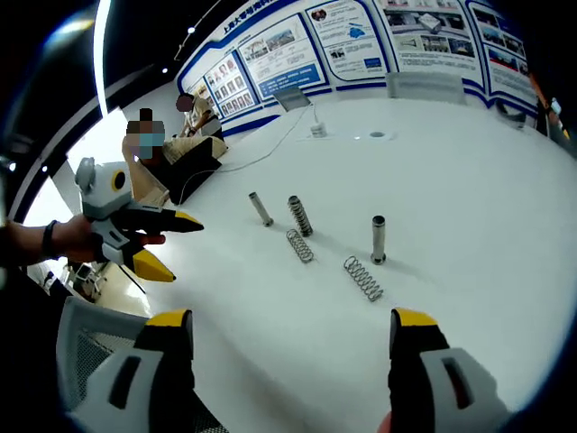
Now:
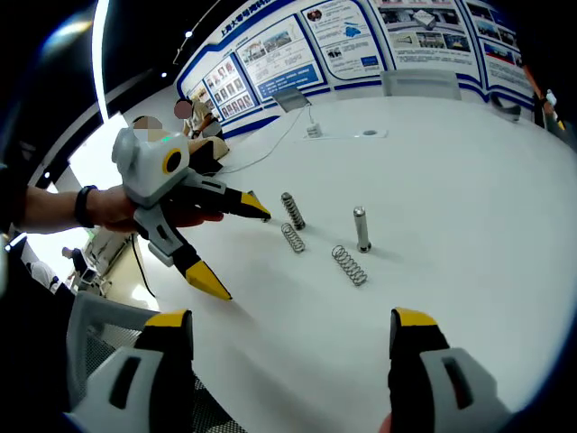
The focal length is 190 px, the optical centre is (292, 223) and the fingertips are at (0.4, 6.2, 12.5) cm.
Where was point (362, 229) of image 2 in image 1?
[379, 240]
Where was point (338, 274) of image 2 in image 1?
[350, 287]
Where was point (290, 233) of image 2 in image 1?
[297, 240]
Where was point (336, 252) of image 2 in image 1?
[349, 263]
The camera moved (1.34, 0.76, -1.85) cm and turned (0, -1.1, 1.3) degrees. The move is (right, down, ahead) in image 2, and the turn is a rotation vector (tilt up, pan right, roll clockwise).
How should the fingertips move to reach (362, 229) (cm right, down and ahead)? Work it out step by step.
In image 1: (379, 240)
Lens distortion: too large to triangulate
Depth by eye ≈ 18.0 cm
Right of the camera ≈ 7.0 cm
Down from the camera ≈ 0.6 cm
Offset = (right, down, depth) - fingertips = (7.0, 0.6, 18.0) - (0.4, 6.2, 12.5) = (6.6, -5.6, 5.5) cm
Between the fingers? no
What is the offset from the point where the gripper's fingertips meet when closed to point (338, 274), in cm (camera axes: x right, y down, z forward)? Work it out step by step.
In image 1: (350, 287)
Lens distortion: too large to triangulate
Depth by eye ≈ 19.4 cm
Right of the camera ≈ 5.0 cm
Down from the camera ≈ 5.5 cm
Offset = (right, down, depth) - fingertips = (5.0, 5.5, 19.4) - (0.4, 6.2, 12.5) = (4.6, -0.7, 6.9) cm
Between the fingers? no
